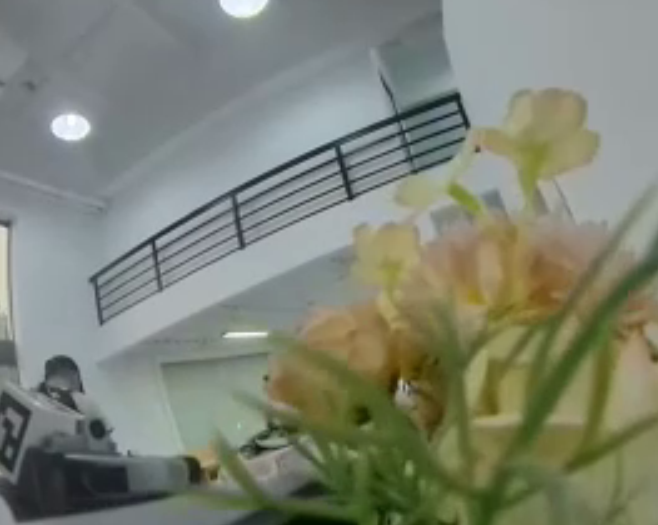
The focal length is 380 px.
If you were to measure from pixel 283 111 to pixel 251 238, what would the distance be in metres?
1.754

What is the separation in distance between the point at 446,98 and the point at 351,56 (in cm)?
163.9

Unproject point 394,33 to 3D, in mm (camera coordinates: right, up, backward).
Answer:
(630, 2993, -4607)

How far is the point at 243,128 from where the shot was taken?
5513mm

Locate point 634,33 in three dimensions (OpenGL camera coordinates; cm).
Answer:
(37.3, 33.0, -34.9)

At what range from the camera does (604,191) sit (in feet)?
2.151

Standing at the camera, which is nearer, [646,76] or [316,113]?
[646,76]

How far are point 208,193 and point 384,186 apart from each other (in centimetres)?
263.4

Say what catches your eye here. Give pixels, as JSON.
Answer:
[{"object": "flowers", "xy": [556, 378]}]

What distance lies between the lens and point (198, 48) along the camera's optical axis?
5.218m

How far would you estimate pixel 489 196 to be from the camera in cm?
360.8

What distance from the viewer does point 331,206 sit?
448.8 cm

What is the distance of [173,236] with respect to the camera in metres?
5.703

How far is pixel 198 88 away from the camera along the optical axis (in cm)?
556.8

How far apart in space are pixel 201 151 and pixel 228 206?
3.835ft

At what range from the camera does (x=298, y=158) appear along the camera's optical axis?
15.799 feet

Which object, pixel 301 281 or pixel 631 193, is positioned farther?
pixel 301 281

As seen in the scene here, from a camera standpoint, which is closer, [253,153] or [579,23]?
[579,23]
